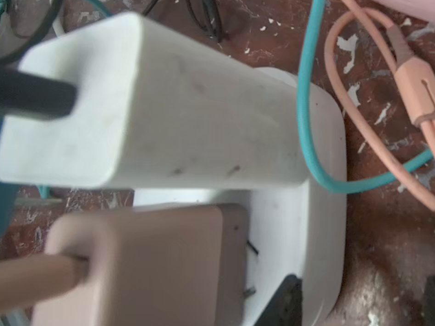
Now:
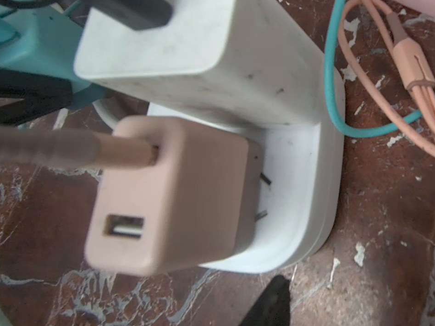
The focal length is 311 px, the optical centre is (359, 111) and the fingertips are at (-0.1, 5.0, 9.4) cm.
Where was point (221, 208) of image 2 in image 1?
[187, 306]
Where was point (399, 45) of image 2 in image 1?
[401, 68]
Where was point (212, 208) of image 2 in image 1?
[172, 311]
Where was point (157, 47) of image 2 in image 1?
[61, 145]
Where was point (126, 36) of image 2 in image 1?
[36, 128]
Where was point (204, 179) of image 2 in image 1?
[156, 283]
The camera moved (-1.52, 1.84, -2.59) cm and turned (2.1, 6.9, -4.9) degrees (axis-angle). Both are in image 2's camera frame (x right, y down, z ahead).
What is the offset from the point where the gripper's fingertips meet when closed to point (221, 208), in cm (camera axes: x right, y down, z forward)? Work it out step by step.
Match in image 1: (187, 306)
Lens distortion: small
With the camera's turn undone = (187, 306) rotated by (-2.1, -6.9, 4.9) degrees = (110, 321)
Parallax in y = 321 − 208 = 113 px
Pixels from centre = 321 − 111 = 210 px
Depth = (focal length × move down − pixels from centre × move ahead) / parallax = (311 × 1.84 − 210 × (-2.59)) / 113 = (572.24 − (-543.9)) / 113 = 1116.14 / 113 = 9.9 cm
Right of the camera ≈ -4.4 cm
Down from the camera ≈ 2.9 cm
Offset = (right, down, depth) − fingertips = (-4.4, 2.9, 9.9) − (-0.1, 5.0, 9.4) = (-4.3, -2.1, 0.5) cm
Is that point where the fingertips would close? maybe
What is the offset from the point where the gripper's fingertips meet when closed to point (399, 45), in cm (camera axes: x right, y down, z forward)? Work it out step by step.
Match in image 1: (401, 68)
Lens distortion: small
With the camera's turn undone = (401, 68) rotated by (-2.1, -6.9, 4.9) degrees = (366, 82)
Parallax in y = 82 − 45 = 37 px
Pixels from centre = 82 − 111 = -29 px
Depth = (focal length × move down − pixels from centre × move ahead) / parallax = (311 × 1.84 − (-29) × (-2.59)) / 37 = (572.24 − 75.11) / 37 = 497.13 / 37 = 13.4 cm
Right of the camera = (x − centre x) × depth / focal length = (399 − 359) × 13.4 / 311 = 1.7 cm
Down from the camera = (y − centre y) × depth / focal length = (45 − 111) × 13.4 / 311 = -2.8 cm
Offset = (right, down, depth) − fingertips = (1.7, -2.8, 13.4) − (-0.1, 5.0, 9.4) = (1.8, -7.8, 4.0) cm
Is that point where the fingertips would close? no
